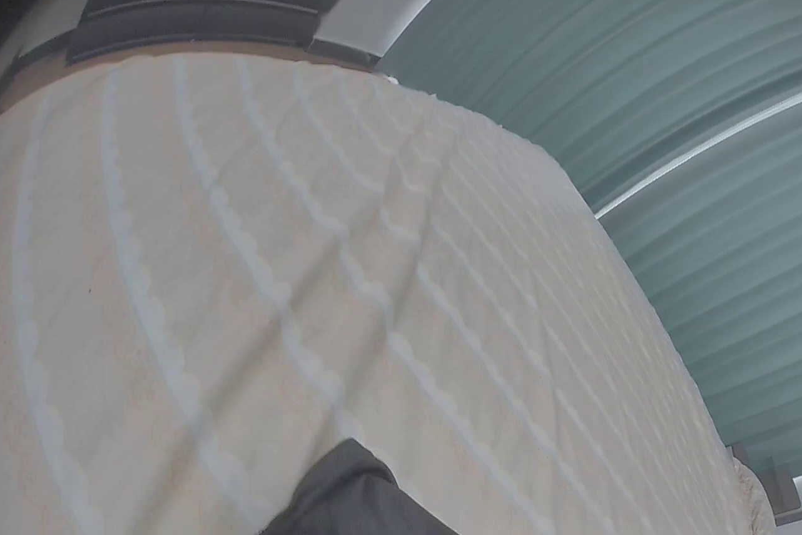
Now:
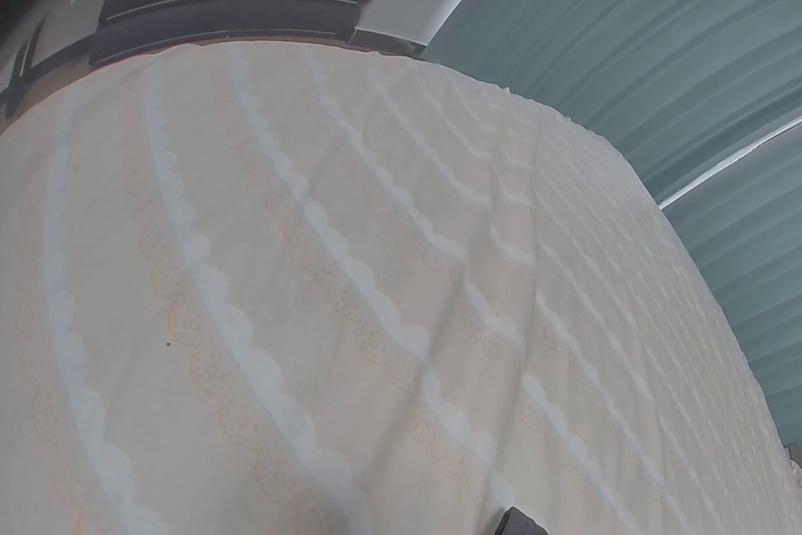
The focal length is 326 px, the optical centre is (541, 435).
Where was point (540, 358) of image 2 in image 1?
[412, 321]
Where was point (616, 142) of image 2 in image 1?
[558, 152]
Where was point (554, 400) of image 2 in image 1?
[422, 358]
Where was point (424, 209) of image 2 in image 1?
[317, 194]
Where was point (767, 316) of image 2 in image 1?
[705, 318]
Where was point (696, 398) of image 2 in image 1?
[608, 381]
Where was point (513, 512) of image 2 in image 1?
[350, 442]
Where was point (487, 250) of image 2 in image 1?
[372, 228]
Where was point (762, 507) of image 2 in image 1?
[694, 495]
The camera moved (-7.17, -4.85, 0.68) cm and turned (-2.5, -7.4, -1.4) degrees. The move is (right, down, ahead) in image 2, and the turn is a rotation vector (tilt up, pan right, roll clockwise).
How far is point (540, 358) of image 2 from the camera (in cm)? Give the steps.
In image 1: (412, 321)
Lens distortion: too large to triangulate
Depth: about 25.5 cm
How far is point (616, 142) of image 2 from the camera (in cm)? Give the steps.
In image 1: (558, 152)
Lens distortion: too large to triangulate
Depth: about 109.6 cm
